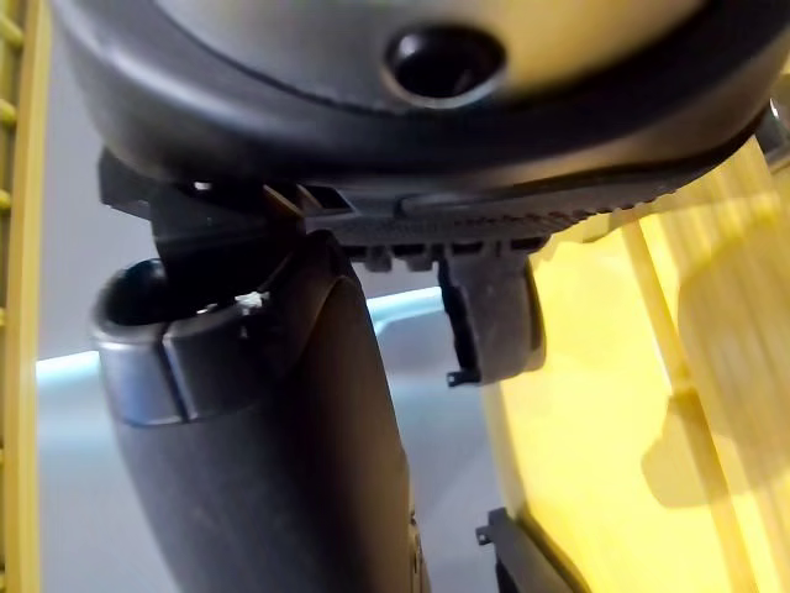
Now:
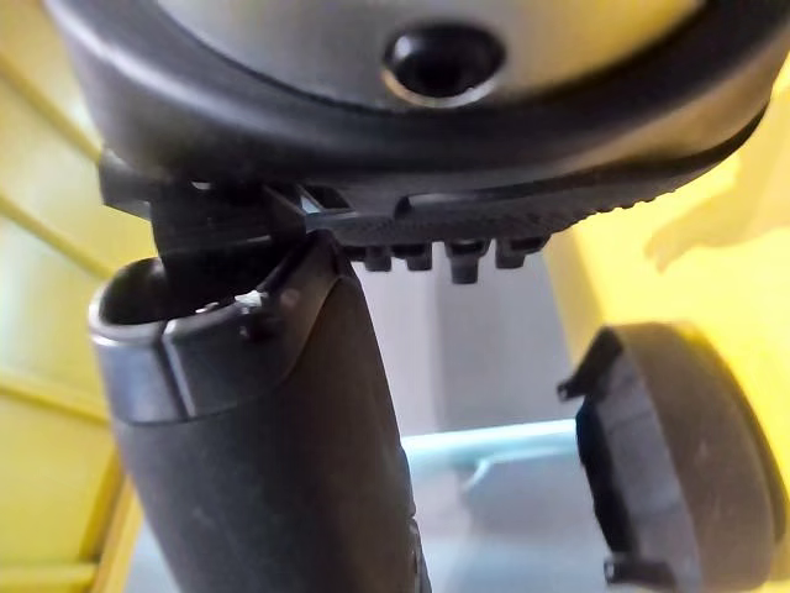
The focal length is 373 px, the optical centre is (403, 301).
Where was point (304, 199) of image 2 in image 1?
on the gripper
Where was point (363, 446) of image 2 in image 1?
on the gripper
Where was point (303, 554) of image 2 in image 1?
on the gripper
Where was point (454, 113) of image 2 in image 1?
on the gripper
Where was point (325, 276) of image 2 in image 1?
on the gripper
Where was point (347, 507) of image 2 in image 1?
on the gripper
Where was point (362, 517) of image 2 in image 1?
on the gripper
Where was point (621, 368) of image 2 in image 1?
hidden
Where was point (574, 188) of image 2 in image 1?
on the gripper
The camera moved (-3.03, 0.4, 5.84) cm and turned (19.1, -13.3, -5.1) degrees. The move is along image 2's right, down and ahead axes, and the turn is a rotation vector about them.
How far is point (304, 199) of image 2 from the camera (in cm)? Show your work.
Same point in image 1: it moves with the camera, so can't triangulate
Depth: about 7.1 cm
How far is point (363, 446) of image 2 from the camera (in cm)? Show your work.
Same point in image 1: it moves with the camera, so can't triangulate
Depth: about 7.2 cm
